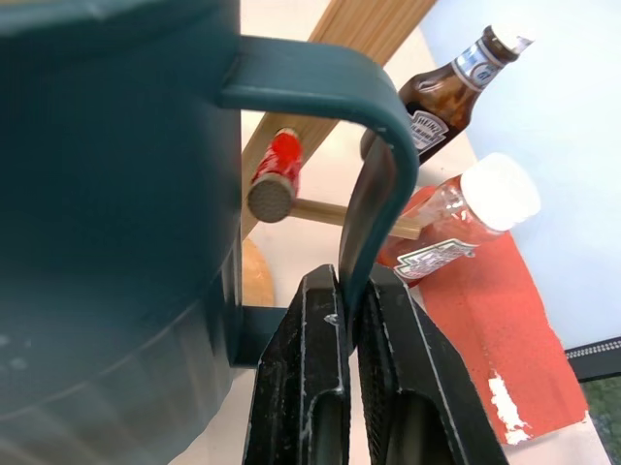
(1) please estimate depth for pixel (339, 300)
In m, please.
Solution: 0.075 metres
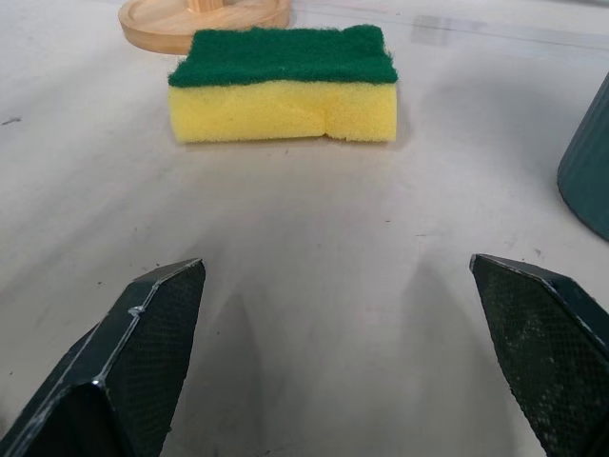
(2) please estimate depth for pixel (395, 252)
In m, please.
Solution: 0.125 metres
